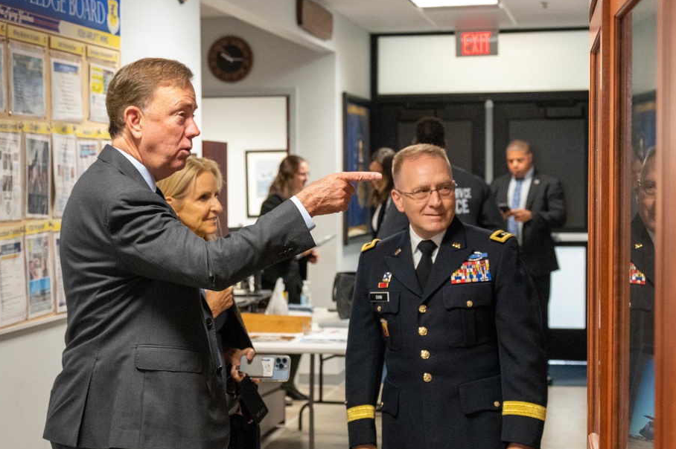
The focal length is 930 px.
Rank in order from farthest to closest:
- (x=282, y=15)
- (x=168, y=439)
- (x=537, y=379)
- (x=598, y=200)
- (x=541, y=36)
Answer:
(x=541, y=36), (x=282, y=15), (x=537, y=379), (x=168, y=439), (x=598, y=200)

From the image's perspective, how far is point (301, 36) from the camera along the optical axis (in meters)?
6.94

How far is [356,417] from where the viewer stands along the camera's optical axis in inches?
94.5

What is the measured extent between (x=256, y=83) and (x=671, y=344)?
728cm

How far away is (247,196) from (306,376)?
5.70 ft

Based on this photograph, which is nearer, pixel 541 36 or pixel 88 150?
pixel 88 150

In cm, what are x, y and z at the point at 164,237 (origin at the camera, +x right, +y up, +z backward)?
(-32, -2, -172)

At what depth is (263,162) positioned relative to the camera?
8200 mm

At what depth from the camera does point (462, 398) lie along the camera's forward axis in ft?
7.35

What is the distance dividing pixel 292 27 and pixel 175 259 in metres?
5.22

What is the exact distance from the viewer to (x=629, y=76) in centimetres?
130

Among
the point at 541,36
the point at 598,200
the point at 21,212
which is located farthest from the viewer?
the point at 541,36

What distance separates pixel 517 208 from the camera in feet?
22.9

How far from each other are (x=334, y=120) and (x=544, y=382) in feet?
18.8

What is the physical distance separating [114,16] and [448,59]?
5.20 metres

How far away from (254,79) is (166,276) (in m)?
6.47

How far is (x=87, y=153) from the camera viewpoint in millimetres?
3893

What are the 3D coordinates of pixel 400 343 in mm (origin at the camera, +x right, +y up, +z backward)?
(159, -300, -2341)

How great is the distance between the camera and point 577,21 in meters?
8.36

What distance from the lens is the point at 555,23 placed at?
8.46 metres

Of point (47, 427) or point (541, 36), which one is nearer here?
point (47, 427)

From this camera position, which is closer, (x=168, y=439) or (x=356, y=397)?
(x=168, y=439)

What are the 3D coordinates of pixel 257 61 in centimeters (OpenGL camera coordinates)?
(-69, 141, -801)
